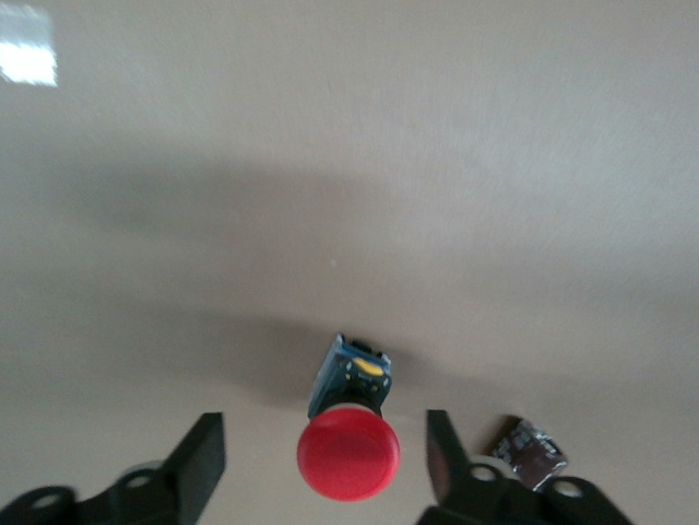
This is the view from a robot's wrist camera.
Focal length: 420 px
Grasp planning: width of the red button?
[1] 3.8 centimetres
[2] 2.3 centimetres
[1] 3.8 centimetres
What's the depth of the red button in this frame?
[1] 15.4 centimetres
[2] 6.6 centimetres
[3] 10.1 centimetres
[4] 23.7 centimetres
[1] 15.4 centimetres
